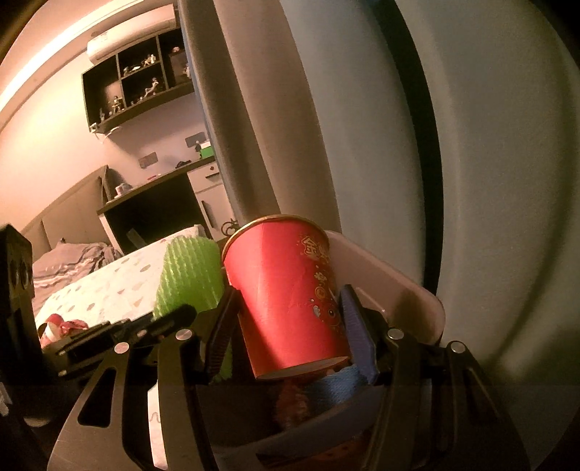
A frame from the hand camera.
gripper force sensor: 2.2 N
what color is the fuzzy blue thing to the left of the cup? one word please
green
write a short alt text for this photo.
a robot gripper works over a round bin in a bedroom with curtains and wall shelves.
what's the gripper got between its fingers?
it's got a red cup with a gold-colored design on it.
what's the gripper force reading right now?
the gripper force sensor reads 2.2 N.
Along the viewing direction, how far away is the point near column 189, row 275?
The depth is 0.152 m.
